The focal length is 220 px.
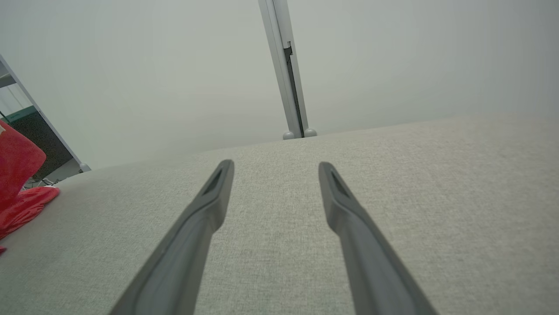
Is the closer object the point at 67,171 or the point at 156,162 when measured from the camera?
the point at 156,162

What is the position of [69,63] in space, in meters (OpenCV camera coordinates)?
(-0.720, -0.314, 0.700)

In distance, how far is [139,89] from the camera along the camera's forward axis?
0.71 metres

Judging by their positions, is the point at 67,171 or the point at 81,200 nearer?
the point at 81,200

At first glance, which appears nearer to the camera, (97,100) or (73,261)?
(73,261)

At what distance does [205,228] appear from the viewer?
0.07 metres

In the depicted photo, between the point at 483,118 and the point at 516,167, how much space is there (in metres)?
0.14

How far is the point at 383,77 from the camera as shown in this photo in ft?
1.85

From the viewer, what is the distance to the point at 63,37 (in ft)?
2.15

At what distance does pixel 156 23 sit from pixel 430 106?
0.80 m

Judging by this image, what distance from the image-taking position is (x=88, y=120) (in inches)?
32.30

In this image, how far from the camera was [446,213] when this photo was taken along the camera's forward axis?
7.48 inches

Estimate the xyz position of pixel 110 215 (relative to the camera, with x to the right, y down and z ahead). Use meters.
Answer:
(-0.248, 0.090, 0.308)

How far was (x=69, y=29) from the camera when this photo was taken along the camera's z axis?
63.9 cm

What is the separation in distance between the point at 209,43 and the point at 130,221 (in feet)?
1.67

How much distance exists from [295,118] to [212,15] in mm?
363

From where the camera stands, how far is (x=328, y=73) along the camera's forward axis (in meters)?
0.58
